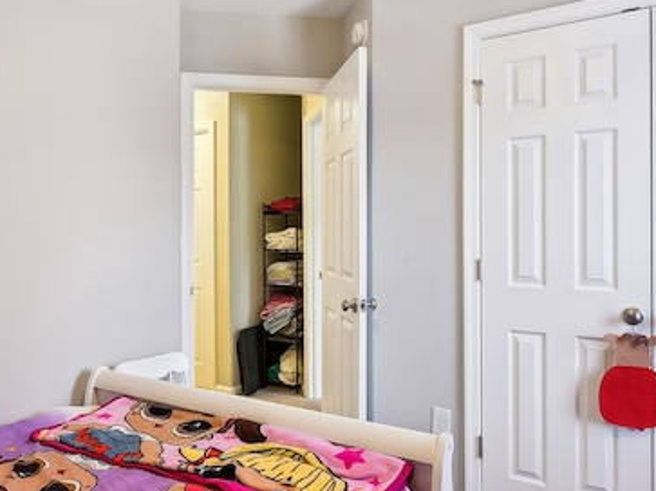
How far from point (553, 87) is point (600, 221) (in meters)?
0.56

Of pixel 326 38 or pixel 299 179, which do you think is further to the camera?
pixel 299 179

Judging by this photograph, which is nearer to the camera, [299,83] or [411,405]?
[411,405]

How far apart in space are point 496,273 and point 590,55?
930 millimetres

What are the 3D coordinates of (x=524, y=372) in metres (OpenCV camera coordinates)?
(0.81, 0.52, 2.26)

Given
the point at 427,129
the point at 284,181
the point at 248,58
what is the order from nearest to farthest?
the point at 427,129 → the point at 248,58 → the point at 284,181

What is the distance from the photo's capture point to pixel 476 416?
2.37 meters

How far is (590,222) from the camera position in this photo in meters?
2.13

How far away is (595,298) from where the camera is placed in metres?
2.12

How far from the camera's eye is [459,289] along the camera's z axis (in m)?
2.39

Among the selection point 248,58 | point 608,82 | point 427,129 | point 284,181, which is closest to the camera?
point 608,82

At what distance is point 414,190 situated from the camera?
2.49 metres

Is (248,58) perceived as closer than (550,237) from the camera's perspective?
No

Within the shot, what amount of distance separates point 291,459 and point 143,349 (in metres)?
1.28

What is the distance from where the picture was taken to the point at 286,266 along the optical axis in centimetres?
419

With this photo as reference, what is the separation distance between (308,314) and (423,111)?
6.46ft

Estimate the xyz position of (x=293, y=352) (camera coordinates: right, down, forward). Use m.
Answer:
(-0.27, 0.83, 4.13)

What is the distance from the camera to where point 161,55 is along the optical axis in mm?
2494

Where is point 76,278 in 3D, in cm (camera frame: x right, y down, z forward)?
(-102, 14, 212)

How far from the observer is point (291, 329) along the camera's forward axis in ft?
13.5

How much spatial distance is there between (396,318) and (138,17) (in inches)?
72.3

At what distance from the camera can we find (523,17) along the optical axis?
2.20 m

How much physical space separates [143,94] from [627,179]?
2053mm
